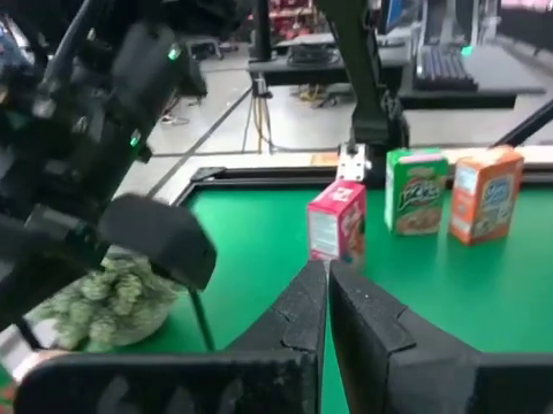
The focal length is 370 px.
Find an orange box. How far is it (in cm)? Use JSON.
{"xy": [487, 178], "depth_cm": 47.1}
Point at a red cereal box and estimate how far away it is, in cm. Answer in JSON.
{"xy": [336, 208], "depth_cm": 41.1}
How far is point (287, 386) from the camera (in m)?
0.04
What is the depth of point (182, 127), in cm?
376.6
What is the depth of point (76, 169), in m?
0.18
